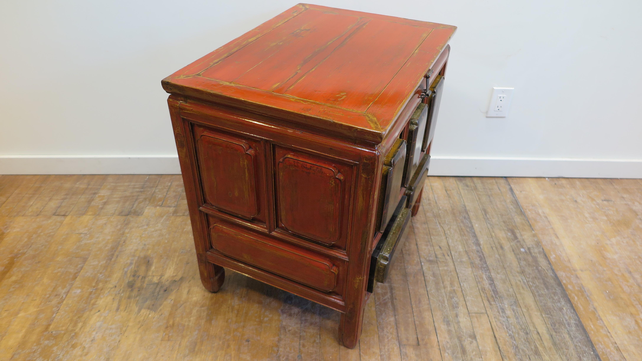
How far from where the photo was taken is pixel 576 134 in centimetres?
171

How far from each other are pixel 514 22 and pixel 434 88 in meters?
0.58

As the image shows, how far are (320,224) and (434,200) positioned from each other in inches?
34.7

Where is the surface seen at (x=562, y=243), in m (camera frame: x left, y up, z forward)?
(-0.83, -0.21, 1.46)

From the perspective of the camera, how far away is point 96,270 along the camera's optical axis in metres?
1.31

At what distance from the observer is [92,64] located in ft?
4.98

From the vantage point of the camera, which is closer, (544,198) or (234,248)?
(234,248)

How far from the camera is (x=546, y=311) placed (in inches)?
48.1

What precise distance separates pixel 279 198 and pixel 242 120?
187 millimetres

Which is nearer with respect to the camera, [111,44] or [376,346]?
[376,346]

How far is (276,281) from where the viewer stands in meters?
1.09

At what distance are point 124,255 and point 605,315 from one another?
145 centimetres

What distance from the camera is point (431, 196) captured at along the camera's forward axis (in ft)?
5.53

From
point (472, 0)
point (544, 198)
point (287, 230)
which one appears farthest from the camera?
point (544, 198)

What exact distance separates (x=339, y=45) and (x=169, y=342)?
2.87ft

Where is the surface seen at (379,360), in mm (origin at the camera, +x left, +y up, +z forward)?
(-148, -458, 1094)

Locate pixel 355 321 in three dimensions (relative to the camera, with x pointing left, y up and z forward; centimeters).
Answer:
(-8, -34, 104)

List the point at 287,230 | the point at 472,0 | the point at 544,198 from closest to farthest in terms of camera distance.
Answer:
1. the point at 287,230
2. the point at 472,0
3. the point at 544,198

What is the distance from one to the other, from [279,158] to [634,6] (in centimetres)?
138

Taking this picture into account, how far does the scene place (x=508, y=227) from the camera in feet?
5.01

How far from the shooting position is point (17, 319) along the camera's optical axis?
115 cm

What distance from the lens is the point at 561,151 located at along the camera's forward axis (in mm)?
1760
